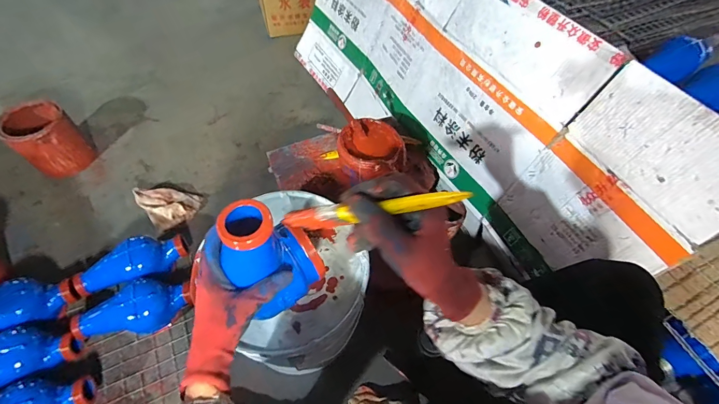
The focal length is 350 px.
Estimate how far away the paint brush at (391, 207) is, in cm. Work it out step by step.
Opposite edges: (283, 224), (471, 192)
True size parallel to the image plane ≈ 17.0 cm
Size in the image = √((471 - 283)² + (224 - 192)²) = 191 px
Distance from the camera = focal length × true size / size in the image = 350 × 17.0 / 191 = 31.2 cm
